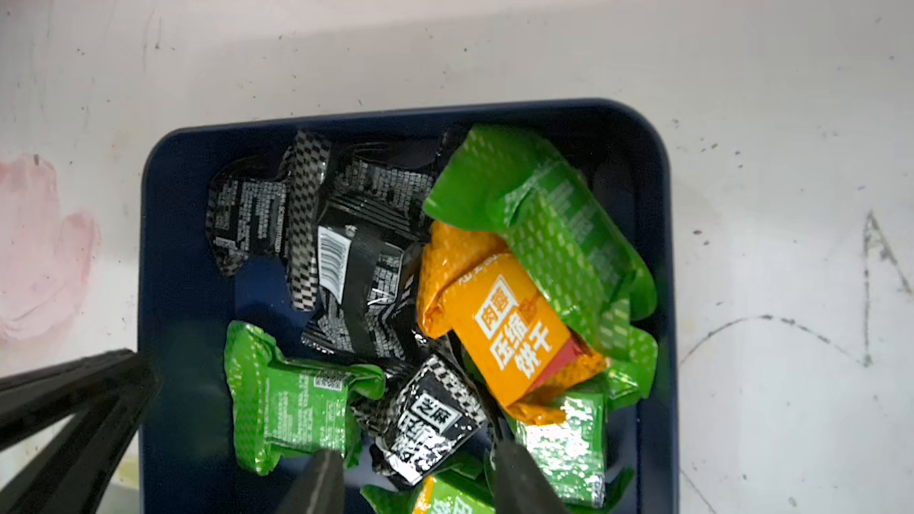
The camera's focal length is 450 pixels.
Query: would moving the gripper left put more distance between it and the barcode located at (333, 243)? (Y/N)
Result: N
Query: Of the navy storage box located at (207, 504) and the green packet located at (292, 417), which is farther away from the fingertips on the gripper?
Result: the navy storage box
Query: For reaching the green packet, does the barcode go up or down in the picture?
Result: down
